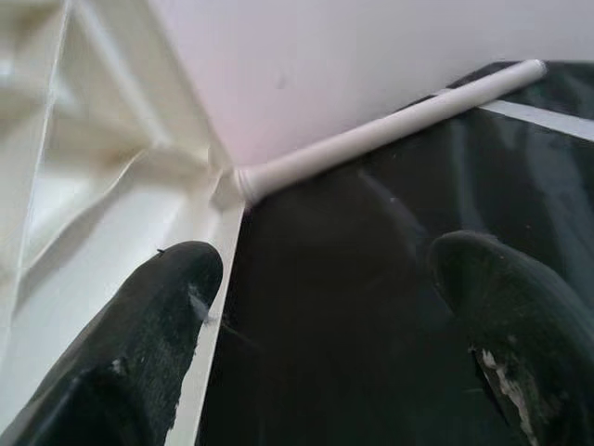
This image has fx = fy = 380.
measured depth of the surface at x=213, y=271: 9.4cm
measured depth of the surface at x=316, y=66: 53.8cm
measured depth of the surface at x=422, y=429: 18.4cm
